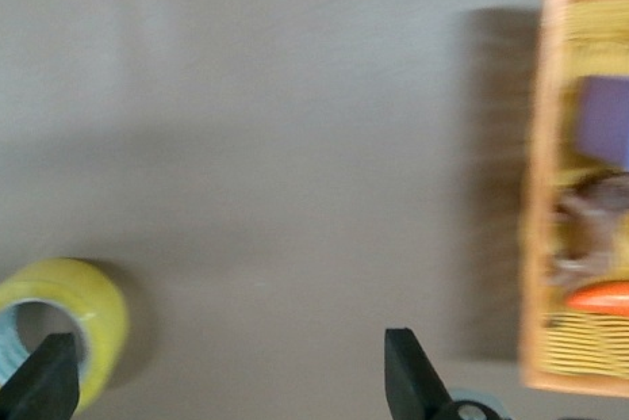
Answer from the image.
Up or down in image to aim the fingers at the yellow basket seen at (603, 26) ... up
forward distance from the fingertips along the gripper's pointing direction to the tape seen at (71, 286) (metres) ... 0.207
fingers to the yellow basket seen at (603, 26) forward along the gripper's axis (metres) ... 0.209
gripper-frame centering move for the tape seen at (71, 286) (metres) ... left: 0.130 / down: 0.065
